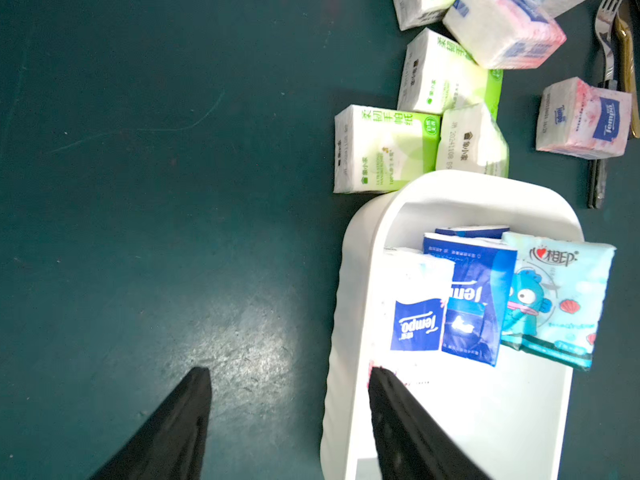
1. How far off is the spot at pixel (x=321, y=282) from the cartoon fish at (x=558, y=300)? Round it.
6 in
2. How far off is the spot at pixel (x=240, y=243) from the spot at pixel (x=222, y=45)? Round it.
5 in
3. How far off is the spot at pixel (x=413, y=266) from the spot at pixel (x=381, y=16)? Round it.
7 in
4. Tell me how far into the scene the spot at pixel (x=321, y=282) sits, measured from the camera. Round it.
8 in
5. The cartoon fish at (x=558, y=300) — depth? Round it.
7 in
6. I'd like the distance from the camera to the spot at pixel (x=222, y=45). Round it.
7 in
